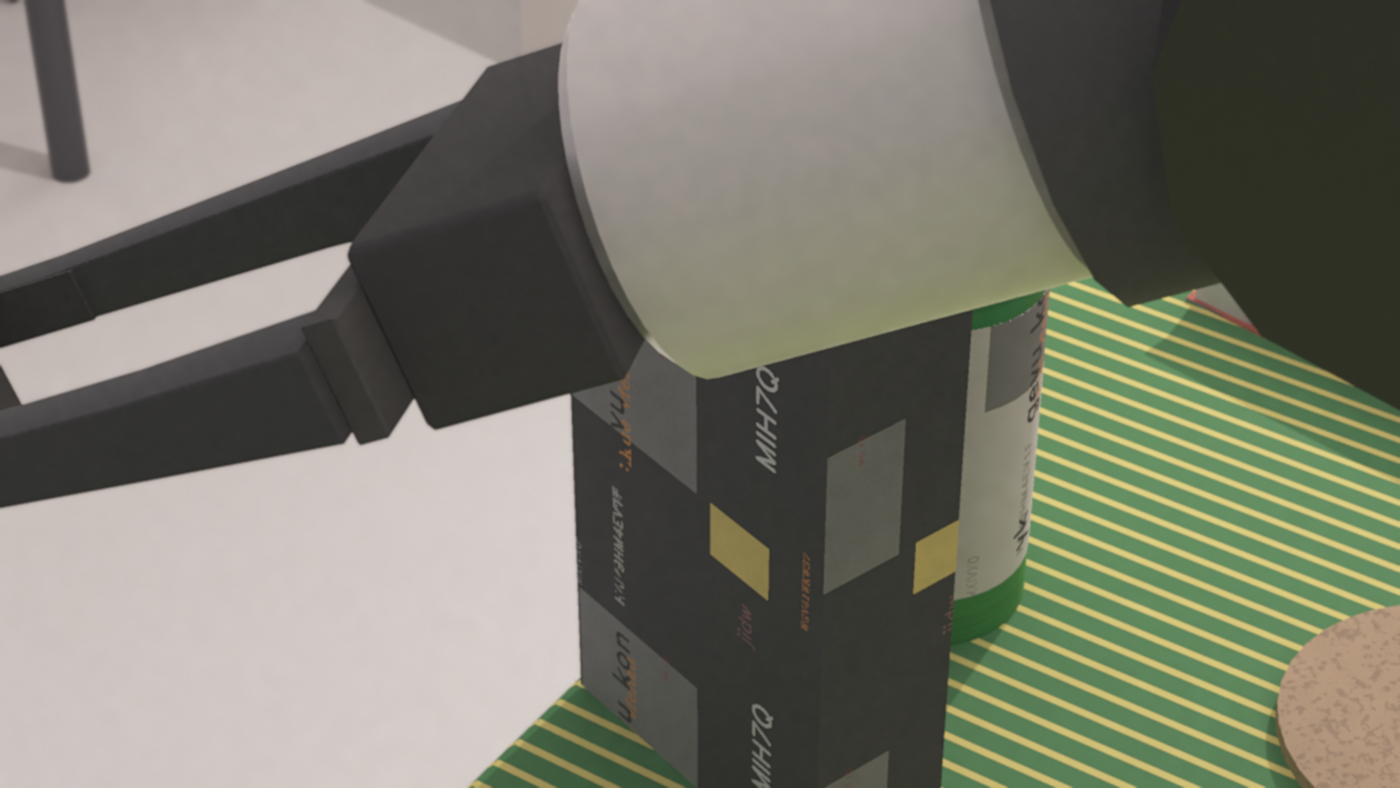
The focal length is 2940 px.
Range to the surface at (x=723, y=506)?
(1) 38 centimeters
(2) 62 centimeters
(2)
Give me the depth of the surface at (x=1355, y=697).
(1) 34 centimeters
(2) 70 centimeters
(2)
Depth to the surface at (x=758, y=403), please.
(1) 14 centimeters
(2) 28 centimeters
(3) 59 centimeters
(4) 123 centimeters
(3)
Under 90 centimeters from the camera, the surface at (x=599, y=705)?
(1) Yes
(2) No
(1)
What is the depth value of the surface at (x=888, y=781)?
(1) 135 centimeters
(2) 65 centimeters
(2)
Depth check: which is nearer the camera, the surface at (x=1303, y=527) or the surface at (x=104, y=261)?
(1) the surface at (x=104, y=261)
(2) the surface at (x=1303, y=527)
(1)
